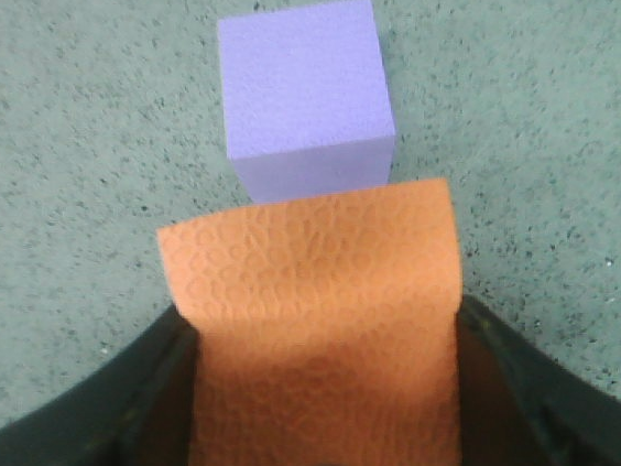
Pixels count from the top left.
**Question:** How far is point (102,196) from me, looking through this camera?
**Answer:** Seen from the camera, point (102,196) lies at a depth of 258 millimetres.

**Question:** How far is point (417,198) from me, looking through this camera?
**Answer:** Seen from the camera, point (417,198) lies at a depth of 108 millimetres.

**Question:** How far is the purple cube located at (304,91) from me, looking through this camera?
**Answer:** Seen from the camera, the purple cube located at (304,91) lies at a depth of 198 millimetres.

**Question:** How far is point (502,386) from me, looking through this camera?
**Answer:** Seen from the camera, point (502,386) lies at a depth of 86 millimetres.

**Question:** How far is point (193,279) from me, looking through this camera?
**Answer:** Seen from the camera, point (193,279) lies at a depth of 102 millimetres.

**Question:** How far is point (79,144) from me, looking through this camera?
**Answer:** Seen from the camera, point (79,144) lies at a depth of 267 millimetres.

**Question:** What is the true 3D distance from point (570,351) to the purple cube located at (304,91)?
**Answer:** As the crow flies, point (570,351) to the purple cube located at (304,91) is 151 millimetres.

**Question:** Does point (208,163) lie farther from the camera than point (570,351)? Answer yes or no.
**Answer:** Yes.

